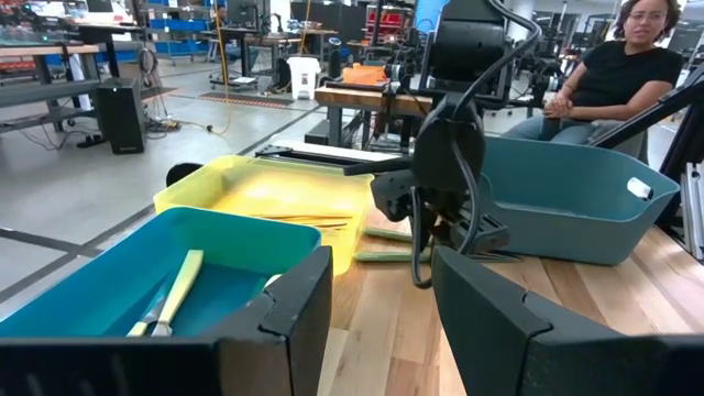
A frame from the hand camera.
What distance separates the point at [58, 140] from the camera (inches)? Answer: roughly 134.0 inches
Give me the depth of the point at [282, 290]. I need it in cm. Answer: roughly 7.3 centimetres
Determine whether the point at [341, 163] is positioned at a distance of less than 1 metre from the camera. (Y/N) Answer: Y
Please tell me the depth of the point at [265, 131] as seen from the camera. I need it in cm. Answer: roughly 410.0 centimetres
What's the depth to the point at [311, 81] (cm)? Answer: roughly 532.4 centimetres
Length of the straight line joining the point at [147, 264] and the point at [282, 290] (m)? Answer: roughly 0.381 metres
